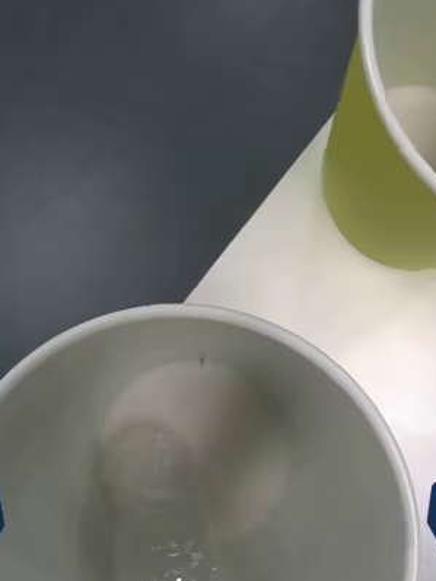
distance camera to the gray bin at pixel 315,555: 316mm.
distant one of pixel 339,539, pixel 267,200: Pixel 267,200.
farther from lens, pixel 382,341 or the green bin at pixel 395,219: Pixel 382,341.
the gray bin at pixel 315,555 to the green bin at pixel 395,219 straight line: 199mm.
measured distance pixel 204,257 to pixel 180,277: 27mm.
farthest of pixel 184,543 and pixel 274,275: Pixel 274,275.
